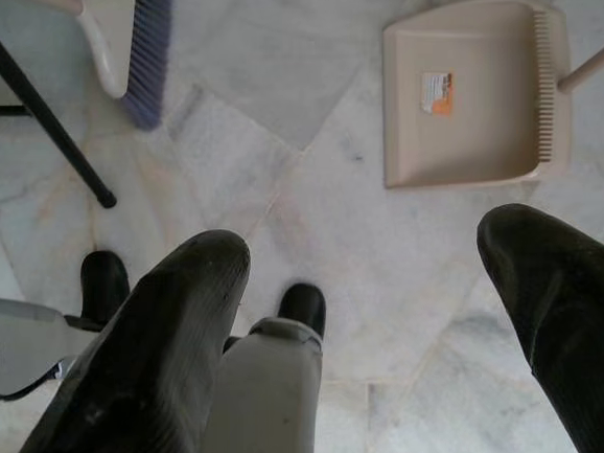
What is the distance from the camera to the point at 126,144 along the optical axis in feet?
2.26

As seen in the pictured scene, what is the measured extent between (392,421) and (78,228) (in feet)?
1.90

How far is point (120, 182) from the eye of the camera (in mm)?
690

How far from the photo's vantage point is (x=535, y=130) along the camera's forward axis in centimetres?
56.8

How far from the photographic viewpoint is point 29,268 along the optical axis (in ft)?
2.30

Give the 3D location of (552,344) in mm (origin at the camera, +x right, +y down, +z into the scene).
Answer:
(42, 20, 71)

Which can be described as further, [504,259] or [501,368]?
[501,368]

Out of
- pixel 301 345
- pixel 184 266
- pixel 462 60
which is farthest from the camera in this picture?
pixel 462 60

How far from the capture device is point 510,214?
92 mm

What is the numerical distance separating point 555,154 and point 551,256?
56.4cm

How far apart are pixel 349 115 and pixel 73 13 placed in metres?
0.39

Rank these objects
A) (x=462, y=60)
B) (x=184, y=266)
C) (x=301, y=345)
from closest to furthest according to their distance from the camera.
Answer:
(x=184, y=266)
(x=301, y=345)
(x=462, y=60)

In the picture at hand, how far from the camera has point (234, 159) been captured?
68.0 centimetres

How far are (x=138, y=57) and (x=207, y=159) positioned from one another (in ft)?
0.57

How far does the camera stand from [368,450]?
659mm

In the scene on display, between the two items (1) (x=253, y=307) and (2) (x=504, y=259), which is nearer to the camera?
(2) (x=504, y=259)

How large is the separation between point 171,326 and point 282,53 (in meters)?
0.67

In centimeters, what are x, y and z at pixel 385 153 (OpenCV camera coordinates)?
(12.9, -11.3, 65.6)

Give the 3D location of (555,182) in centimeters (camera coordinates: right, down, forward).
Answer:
(38.6, -6.7, 63.7)

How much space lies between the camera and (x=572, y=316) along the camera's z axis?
6.6 centimetres

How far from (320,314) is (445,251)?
215 mm

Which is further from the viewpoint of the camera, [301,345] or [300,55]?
[300,55]

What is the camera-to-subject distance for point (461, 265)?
2.126 feet
